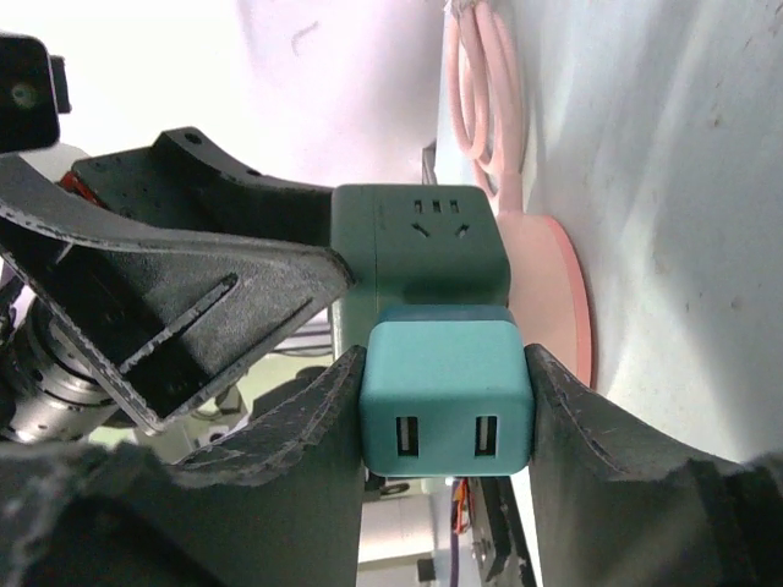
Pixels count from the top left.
Operator: Sweeping your gaze up the frame from its lower edge, which would you notice first, the plug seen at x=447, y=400 or the dark green adapter?
Robot: The plug
Operator: Is the claim 'the dark green adapter is nearer the camera than the plug' true?
Robot: No
